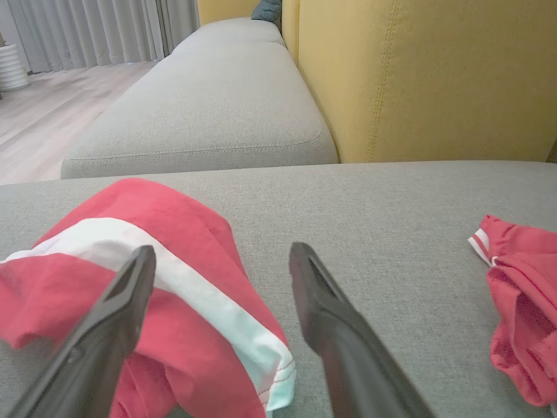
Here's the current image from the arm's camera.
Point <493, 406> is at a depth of 197 millimetres.
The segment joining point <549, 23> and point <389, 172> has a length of 286 millimetres.
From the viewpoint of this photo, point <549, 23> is 479 millimetres away.
